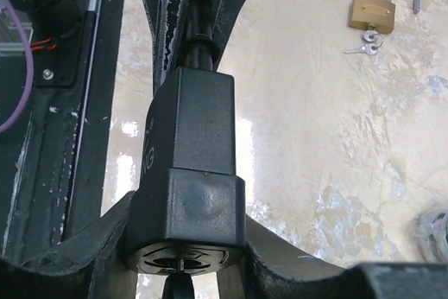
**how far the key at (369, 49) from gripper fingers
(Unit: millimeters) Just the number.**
432

